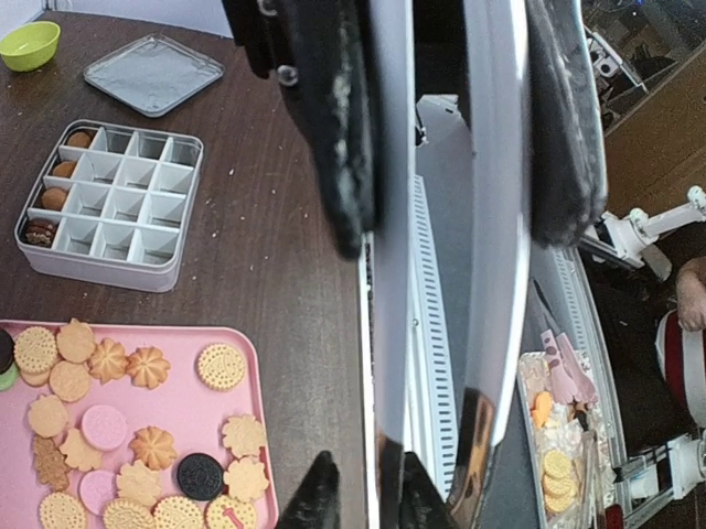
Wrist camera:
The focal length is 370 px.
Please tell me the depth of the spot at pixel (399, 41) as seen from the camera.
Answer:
45 mm
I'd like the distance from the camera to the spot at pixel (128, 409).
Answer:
289 mm
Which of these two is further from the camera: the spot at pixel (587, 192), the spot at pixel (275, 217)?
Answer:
The spot at pixel (275, 217)
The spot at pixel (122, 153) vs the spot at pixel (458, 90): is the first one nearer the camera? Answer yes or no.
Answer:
No
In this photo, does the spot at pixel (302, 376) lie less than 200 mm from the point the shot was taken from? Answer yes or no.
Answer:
No
